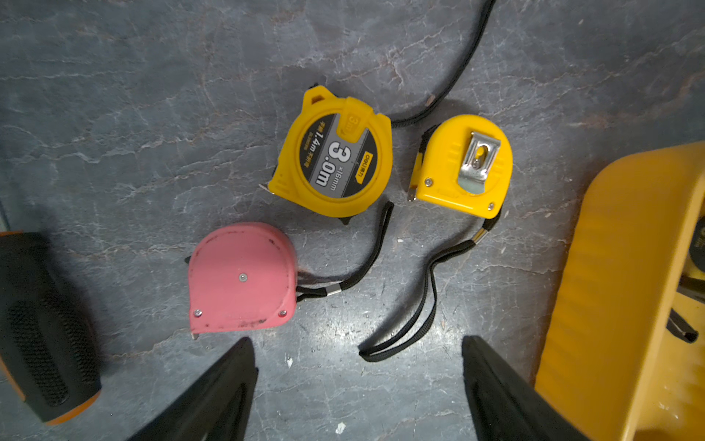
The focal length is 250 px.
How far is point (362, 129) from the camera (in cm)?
12.7
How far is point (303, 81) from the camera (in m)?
0.153
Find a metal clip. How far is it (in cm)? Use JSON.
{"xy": [463, 167], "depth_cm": 14.4}
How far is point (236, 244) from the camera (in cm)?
13.6
